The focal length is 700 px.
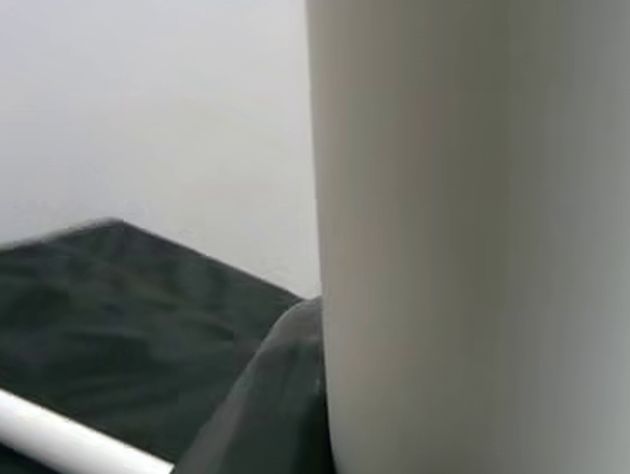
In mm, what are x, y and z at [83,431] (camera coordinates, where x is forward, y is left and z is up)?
(450, 145, -124)

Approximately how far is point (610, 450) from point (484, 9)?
0.116 feet

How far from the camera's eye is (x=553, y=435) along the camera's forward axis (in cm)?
5.1

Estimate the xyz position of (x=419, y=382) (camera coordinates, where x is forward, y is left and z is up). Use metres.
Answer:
(0.053, -0.008, -0.011)

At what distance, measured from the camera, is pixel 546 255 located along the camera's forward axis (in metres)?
0.051

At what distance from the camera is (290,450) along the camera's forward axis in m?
0.059

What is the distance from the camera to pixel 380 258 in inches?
2.13

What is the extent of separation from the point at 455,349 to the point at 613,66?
0.024 m

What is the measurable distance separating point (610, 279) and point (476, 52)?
0.020m

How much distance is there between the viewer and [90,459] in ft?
1.419

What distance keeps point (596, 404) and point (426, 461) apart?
0.047 ft

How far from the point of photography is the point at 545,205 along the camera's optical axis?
0.169 feet

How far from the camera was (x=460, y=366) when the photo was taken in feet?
0.168

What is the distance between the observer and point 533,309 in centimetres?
5.1

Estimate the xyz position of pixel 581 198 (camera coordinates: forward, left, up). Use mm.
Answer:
(51, -20, 3)

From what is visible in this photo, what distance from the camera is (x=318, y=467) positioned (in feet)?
0.195

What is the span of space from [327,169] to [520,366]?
0.073ft
